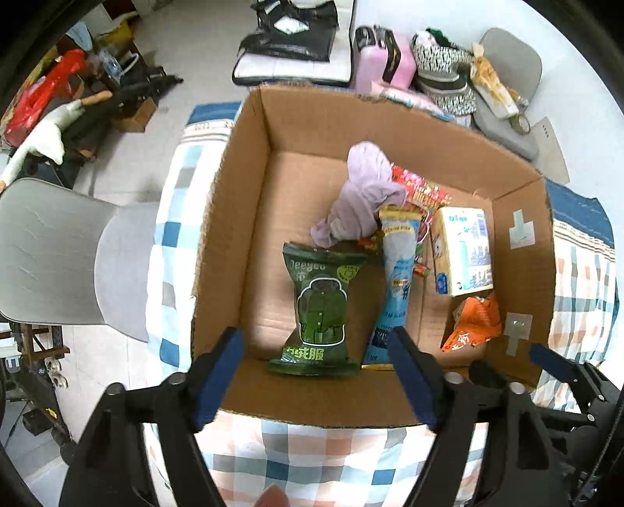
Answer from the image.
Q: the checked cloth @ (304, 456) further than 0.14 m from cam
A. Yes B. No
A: A
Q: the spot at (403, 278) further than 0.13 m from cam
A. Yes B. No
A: A
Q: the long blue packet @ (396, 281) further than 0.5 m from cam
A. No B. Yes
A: A
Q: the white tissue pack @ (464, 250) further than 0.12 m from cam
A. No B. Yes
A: B
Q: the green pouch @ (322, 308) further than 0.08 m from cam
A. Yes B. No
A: A
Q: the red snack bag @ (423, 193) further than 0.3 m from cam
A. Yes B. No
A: B
